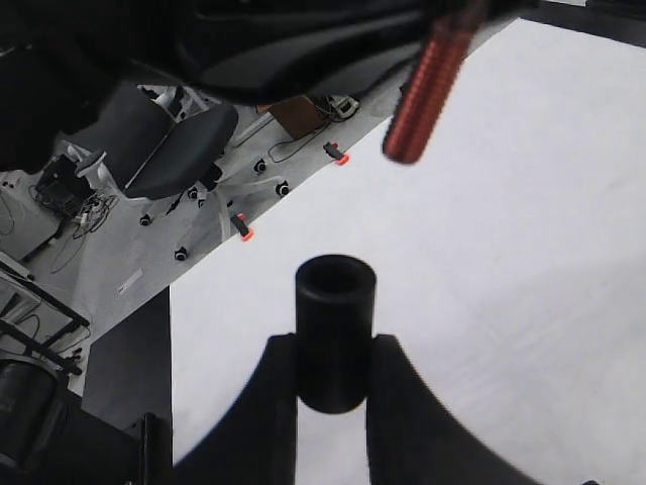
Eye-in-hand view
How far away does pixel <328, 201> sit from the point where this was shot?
Approximately 0.61 m
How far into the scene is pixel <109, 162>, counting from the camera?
Approximately 2.04 m
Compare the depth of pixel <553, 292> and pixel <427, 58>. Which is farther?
Pixel <553, 292>
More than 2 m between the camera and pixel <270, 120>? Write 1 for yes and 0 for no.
1
